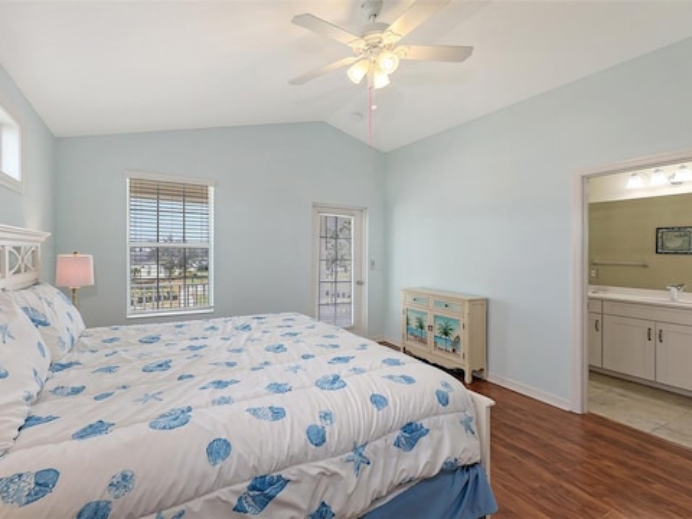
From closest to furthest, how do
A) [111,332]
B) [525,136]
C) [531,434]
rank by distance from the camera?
[111,332] → [531,434] → [525,136]

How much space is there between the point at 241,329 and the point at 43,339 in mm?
1208

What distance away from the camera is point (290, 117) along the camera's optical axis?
386 cm

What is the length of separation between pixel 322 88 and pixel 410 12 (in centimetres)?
164

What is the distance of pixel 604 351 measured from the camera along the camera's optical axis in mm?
3889

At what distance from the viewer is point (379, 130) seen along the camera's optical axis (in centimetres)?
428

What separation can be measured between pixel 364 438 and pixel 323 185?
11.5ft

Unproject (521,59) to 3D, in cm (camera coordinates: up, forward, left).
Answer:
(154, 282, -131)

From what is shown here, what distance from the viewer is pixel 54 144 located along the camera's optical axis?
2.79m

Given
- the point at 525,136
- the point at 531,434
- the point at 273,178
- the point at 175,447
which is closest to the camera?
the point at 175,447

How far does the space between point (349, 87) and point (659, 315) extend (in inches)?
139

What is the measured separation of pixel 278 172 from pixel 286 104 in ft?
2.73

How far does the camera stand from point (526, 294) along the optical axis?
339 centimetres

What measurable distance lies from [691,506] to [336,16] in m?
3.34

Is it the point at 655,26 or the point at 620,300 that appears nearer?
the point at 655,26

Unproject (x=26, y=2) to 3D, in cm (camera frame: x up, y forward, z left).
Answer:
(124, 143, 154)

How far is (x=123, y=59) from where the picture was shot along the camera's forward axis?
2016mm

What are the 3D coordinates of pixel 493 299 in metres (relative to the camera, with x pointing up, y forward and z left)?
(-0.40, 3.66, -1.44)

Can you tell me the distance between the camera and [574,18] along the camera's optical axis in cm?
236

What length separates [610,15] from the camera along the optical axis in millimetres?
2337

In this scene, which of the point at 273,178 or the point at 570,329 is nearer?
the point at 570,329

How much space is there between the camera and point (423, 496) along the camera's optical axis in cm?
146

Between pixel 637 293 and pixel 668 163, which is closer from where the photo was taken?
pixel 668 163
